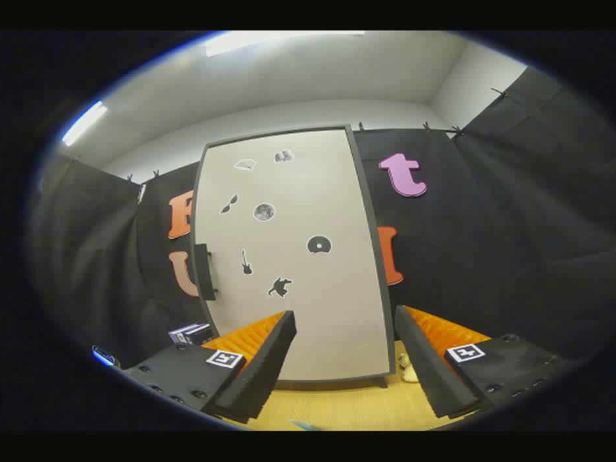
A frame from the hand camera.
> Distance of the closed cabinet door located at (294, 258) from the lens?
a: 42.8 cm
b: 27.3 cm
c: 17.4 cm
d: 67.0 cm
a: 42.8 cm
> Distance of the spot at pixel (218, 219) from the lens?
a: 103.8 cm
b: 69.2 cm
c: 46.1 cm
c: 46.1 cm
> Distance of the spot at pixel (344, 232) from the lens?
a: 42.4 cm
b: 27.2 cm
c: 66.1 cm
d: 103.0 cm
a: 42.4 cm
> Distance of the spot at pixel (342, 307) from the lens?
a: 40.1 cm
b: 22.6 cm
a: 40.1 cm
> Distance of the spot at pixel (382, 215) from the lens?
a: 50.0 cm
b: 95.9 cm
b: 95.9 cm
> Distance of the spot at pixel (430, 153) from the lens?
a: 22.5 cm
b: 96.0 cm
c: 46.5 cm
b: 96.0 cm
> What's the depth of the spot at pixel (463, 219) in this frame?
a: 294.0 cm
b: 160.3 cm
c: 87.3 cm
c: 87.3 cm
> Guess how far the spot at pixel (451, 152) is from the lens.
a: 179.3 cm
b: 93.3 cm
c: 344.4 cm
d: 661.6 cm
b: 93.3 cm
